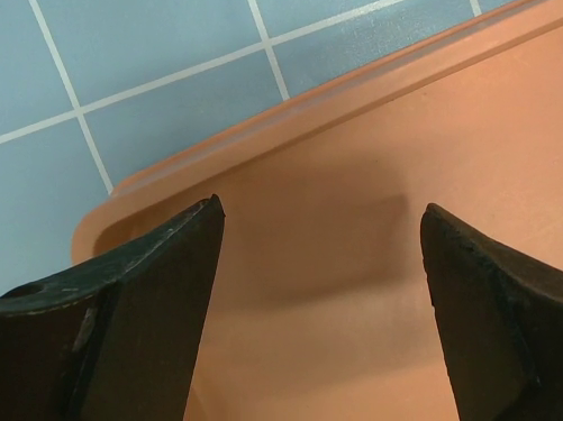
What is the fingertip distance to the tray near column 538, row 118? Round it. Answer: about 10 cm
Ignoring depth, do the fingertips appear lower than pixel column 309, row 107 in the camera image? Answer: yes
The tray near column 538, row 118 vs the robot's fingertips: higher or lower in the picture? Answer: higher
